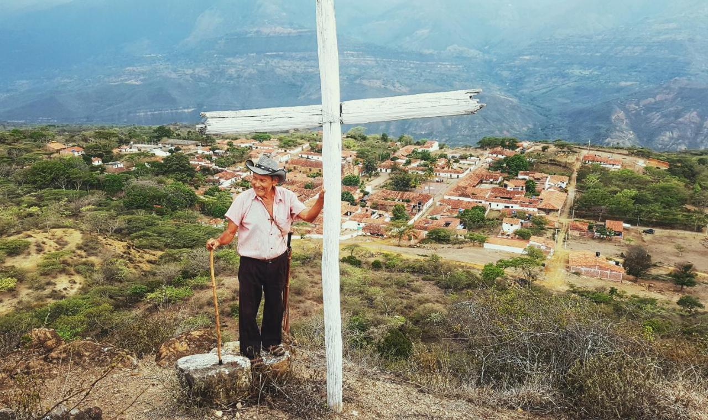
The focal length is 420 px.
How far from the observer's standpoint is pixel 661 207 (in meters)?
30.2

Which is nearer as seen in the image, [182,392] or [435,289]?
[182,392]

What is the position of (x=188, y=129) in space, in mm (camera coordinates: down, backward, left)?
(-12695, -67000, 26222)

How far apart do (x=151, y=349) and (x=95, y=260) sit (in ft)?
36.1

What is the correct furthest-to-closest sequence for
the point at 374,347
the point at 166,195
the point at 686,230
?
the point at 686,230
the point at 166,195
the point at 374,347

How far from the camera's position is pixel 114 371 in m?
4.12

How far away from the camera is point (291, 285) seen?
42.3 ft

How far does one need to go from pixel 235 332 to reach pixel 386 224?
19735mm

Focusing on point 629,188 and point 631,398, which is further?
point 629,188

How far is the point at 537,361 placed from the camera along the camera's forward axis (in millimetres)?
4328

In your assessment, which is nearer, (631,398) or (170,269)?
(631,398)

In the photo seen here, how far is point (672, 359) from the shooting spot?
439cm

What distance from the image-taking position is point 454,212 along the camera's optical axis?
31094 millimetres

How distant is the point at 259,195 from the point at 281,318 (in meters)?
1.05

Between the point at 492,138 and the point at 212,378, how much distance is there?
57290 millimetres

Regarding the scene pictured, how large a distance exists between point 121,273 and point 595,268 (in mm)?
20460

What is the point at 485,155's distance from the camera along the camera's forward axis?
51.1 metres

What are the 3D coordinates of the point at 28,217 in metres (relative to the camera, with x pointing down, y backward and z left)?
(0.31, -16.97, 13.05)

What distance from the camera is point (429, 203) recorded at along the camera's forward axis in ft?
111

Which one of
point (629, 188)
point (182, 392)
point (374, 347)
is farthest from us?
point (629, 188)

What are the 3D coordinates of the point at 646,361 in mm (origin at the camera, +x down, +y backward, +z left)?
(1466, -4094, -2827)

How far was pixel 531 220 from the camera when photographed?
93.0 ft

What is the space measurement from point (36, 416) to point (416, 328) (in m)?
8.62
